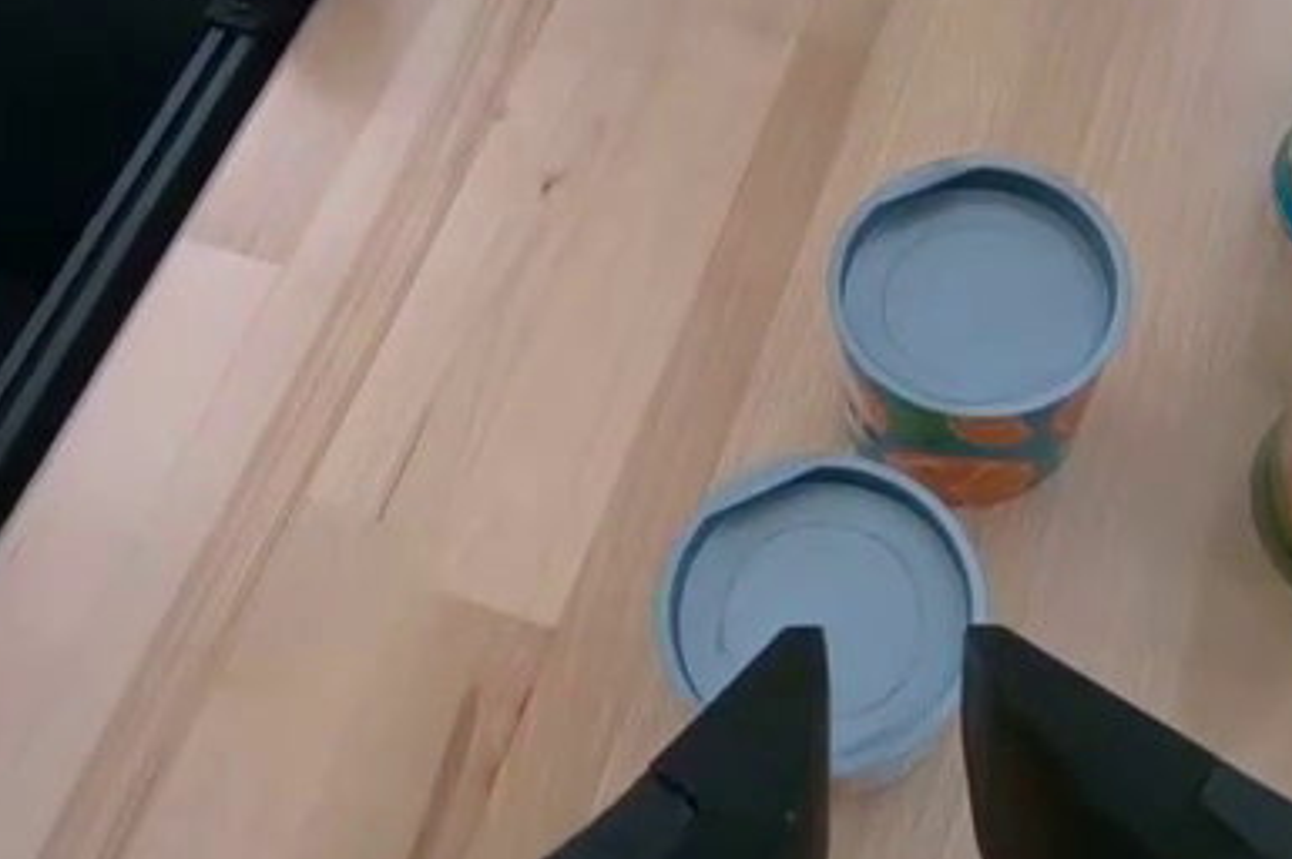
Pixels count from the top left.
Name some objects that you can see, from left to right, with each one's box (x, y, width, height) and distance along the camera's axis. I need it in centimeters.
small can with grey lid: [654, 456, 333, 329]; 22.5 cm
small can with grey lid: [829, 158, 302, 349]; 24.2 cm

